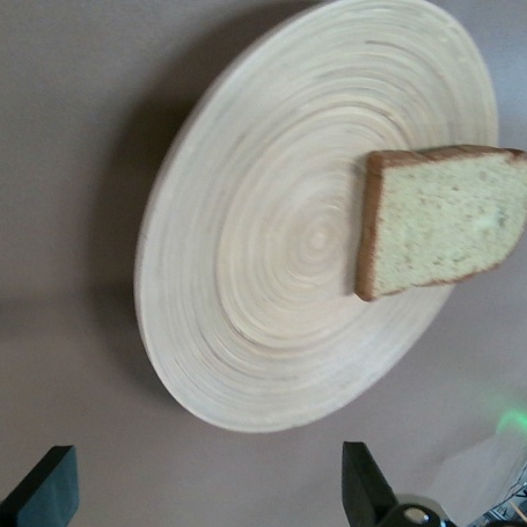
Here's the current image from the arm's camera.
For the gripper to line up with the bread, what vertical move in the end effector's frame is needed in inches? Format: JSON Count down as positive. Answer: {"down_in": -3.7}
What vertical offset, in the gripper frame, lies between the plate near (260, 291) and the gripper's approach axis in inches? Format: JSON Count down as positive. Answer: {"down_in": -1.7}
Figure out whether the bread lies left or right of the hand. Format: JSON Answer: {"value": "right"}
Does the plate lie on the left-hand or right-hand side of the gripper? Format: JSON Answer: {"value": "right"}
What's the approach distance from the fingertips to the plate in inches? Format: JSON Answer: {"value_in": 6.1}
